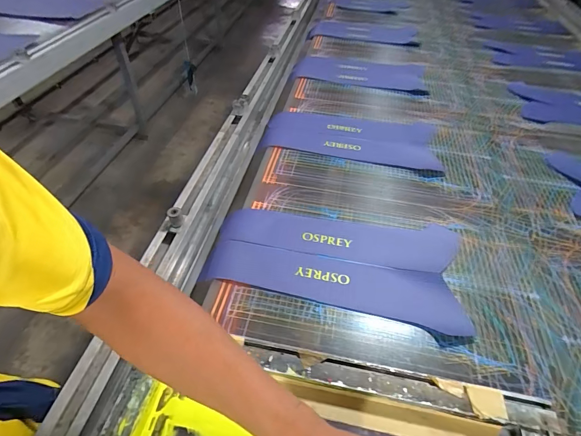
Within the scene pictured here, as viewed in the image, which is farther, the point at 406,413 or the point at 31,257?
the point at 406,413

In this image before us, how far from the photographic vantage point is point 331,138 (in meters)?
0.88

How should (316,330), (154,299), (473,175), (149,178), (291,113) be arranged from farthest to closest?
(149,178), (291,113), (473,175), (316,330), (154,299)

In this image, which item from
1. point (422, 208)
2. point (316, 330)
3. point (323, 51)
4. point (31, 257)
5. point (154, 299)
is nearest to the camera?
point (31, 257)

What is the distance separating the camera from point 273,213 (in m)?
0.69

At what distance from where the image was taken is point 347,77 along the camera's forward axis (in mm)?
1154

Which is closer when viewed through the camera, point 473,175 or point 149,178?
point 473,175

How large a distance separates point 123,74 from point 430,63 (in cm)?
215.8

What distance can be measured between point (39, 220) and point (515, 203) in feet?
2.71

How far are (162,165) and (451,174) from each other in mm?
1824

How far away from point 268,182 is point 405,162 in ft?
1.10

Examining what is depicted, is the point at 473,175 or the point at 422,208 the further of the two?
the point at 473,175

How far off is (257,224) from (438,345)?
0.37 m

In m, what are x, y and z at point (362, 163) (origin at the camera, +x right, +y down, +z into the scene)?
(0.171, -0.129, 0.802)

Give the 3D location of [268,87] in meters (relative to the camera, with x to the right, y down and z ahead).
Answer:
(-0.069, -0.410, 1.053)

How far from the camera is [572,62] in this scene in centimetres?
123.3

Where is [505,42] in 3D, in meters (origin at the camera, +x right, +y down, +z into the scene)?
(0.837, -0.680, 1.305)

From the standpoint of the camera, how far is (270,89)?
1059mm

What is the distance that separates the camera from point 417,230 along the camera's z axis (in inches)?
26.04

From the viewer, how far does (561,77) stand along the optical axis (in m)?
1.16

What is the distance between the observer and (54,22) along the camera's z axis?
1.54 metres

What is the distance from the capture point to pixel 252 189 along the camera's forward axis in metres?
0.73

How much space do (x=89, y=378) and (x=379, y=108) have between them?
94.2cm
